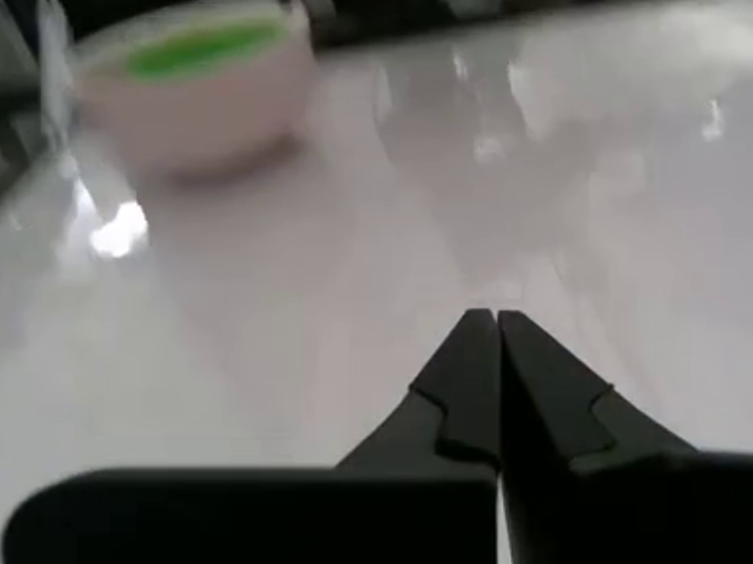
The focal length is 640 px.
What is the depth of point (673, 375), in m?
0.254
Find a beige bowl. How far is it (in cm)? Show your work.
Pixel: (194, 120)
Endpoints: (81, 106), (312, 67)
Apparent size = √((312 − 81)² + (106 − 67)²) = 234 px
True size ≈ 15.5 cm
Distance = focal length × true size ÷ apparent size = 640 × 15.5 ÷ 234 = 42.4 cm
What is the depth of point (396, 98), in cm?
54.4
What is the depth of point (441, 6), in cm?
67.6
